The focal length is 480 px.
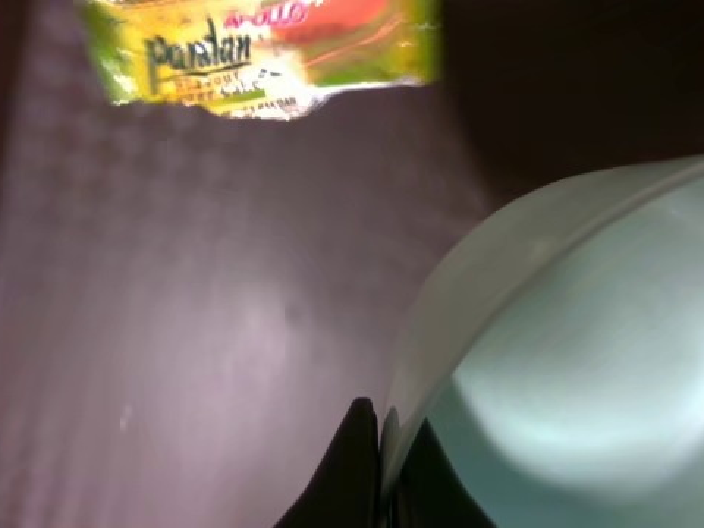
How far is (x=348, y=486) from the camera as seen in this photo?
0.063m

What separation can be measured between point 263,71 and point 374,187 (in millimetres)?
65

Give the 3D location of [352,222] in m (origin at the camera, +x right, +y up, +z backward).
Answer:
(0.001, 0.019, -0.212)

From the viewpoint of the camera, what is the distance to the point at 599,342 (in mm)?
130

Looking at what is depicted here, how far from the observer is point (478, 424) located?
0.135 m

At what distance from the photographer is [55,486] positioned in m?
0.248

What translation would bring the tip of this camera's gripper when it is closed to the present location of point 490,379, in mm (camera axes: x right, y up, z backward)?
(35, 2, -39)

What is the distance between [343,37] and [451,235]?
0.306ft

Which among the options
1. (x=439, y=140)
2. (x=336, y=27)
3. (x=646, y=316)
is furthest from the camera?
(x=439, y=140)

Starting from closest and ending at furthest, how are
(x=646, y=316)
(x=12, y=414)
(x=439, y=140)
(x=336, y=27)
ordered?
1. (x=646, y=316)
2. (x=336, y=27)
3. (x=439, y=140)
4. (x=12, y=414)

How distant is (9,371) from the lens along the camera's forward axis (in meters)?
0.231

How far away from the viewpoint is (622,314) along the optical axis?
0.422 ft

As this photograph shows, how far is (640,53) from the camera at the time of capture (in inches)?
7.55

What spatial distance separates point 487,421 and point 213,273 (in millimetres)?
137

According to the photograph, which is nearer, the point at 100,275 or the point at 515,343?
the point at 515,343

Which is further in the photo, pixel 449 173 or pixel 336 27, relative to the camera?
pixel 449 173

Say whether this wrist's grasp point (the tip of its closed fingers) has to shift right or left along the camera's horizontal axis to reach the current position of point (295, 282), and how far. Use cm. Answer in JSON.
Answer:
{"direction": "left", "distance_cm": 3.0}

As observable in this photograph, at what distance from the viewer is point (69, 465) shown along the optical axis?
0.803ft

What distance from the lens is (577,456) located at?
136 millimetres

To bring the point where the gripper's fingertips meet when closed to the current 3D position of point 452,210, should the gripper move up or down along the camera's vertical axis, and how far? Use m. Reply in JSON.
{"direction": "up", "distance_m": 0.058}

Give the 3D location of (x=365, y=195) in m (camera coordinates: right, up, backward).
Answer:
(0.006, 0.030, -0.209)

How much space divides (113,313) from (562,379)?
0.632ft

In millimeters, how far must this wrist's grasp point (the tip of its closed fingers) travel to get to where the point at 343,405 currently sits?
144

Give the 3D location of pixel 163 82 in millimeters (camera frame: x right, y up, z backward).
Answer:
(-75, 72, -192)

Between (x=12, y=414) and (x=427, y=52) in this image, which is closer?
(x=427, y=52)

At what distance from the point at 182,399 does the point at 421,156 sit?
6.36 inches

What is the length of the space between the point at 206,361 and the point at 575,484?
6.49 inches
